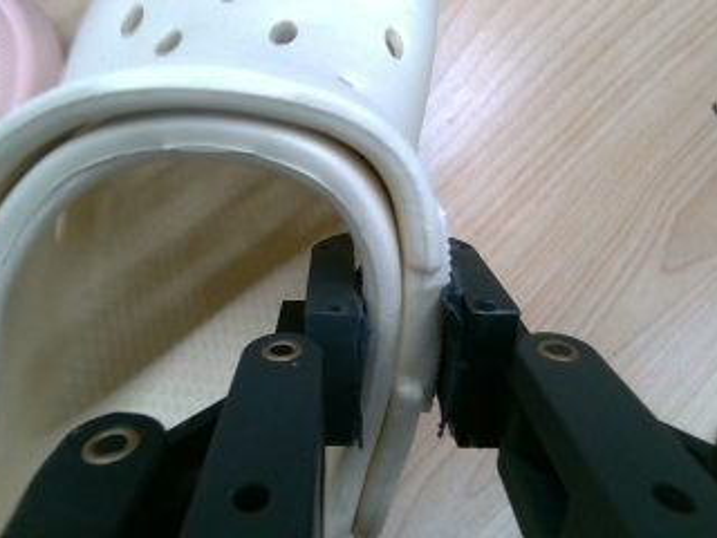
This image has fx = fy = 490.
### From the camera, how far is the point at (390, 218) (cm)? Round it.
around 8 cm

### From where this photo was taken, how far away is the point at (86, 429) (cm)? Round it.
around 6 cm

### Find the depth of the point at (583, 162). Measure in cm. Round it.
around 19 cm

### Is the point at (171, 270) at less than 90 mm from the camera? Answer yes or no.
no

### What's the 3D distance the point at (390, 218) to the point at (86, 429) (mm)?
around 55 mm

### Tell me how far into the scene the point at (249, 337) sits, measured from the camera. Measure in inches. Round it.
around 6 in

